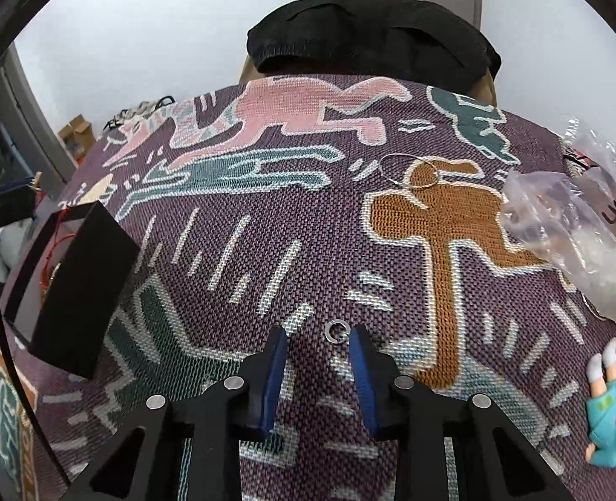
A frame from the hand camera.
From where this photo was taken, how far away is the spot at (496, 212)? -> 16.2 cm.
The spot at (284, 54) and the woven cloth located at (235, 237): which one is nearer to the camera? -> The woven cloth located at (235, 237).
quick check: the spot at (177, 136) or the spot at (252, 306) closer to cam? -> The spot at (252, 306).
Please tell me the depth of the spot at (429, 91) as seen from the camera. -> 24.4 cm.
Work out how far the spot at (265, 152) is from the camera's viewpoint. -> 23.8 cm.
